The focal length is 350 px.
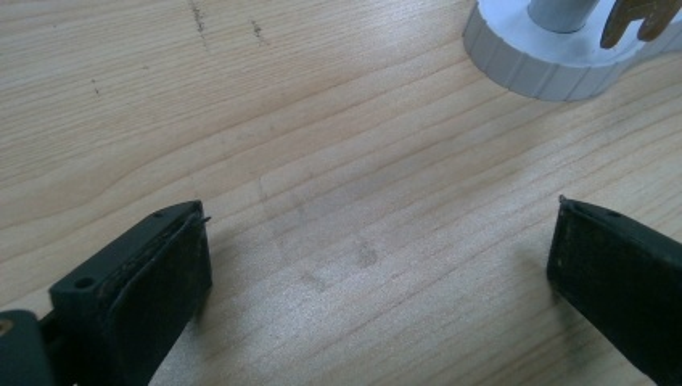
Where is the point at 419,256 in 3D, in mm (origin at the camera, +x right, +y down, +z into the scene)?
(22, 18, 97)

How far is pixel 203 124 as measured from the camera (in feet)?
0.387

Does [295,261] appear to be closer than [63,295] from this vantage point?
No

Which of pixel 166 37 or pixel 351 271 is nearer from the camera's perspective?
pixel 351 271

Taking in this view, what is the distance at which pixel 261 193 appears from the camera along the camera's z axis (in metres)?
0.106

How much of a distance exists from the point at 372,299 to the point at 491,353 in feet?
0.104

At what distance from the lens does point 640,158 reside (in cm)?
11.1

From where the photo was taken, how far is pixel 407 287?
0.305 ft

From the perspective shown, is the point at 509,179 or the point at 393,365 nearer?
the point at 393,365

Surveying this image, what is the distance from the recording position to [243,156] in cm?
11.2

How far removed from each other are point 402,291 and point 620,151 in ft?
0.283

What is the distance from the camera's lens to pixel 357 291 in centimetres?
9.2

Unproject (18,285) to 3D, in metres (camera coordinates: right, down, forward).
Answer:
(-0.087, 0.025, 0.094)

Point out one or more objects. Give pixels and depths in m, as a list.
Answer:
- brass key [636,16]: 0.100 m

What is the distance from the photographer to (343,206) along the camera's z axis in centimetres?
10.4

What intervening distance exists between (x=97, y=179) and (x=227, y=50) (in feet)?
0.215

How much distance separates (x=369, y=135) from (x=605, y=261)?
0.071m

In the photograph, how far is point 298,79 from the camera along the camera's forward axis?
0.416 feet
